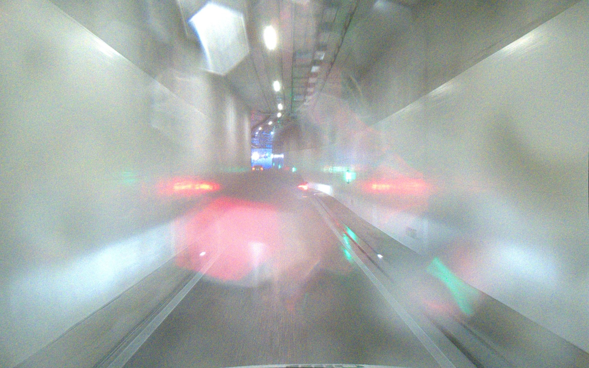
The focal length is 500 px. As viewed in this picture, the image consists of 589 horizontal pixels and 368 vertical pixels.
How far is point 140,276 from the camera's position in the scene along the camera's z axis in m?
7.14

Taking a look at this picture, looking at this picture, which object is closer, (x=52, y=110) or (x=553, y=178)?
(x=52, y=110)

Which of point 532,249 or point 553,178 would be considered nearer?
point 553,178

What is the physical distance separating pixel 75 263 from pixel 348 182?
57.1 ft

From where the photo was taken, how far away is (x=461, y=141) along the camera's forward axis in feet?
25.3

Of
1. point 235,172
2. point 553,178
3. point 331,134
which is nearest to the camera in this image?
point 553,178

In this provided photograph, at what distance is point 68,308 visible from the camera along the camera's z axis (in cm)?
475

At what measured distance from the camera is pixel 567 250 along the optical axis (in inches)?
190

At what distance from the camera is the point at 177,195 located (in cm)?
961

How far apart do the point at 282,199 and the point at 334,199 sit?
5.28 metres

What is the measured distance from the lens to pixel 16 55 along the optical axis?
3.92 metres

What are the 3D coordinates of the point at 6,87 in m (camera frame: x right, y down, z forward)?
(-2.23, -0.68, 3.77)

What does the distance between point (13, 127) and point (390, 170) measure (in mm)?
10505

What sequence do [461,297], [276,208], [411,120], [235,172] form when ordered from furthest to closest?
1. [276,208]
2. [235,172]
3. [411,120]
4. [461,297]

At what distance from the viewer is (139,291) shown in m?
6.74

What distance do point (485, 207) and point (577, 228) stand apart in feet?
7.15

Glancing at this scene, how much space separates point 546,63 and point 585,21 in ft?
2.35

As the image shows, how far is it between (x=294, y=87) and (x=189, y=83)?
9.57 meters

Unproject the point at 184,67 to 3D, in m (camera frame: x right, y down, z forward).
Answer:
(-2.41, -2.27, 10.41)

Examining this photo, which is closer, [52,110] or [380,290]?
[52,110]

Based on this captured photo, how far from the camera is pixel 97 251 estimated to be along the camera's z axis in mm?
5523

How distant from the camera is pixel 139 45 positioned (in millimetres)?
7252

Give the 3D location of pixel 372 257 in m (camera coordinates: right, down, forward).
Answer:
(1.45, 1.45, 9.84)
